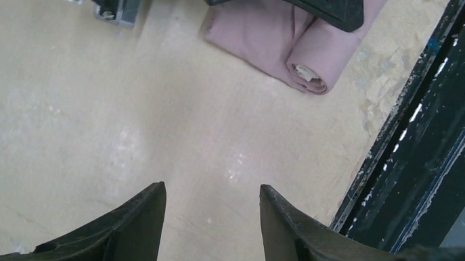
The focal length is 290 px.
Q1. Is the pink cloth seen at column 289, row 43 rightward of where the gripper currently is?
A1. yep

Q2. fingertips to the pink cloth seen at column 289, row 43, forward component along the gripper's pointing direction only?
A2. 12.5cm

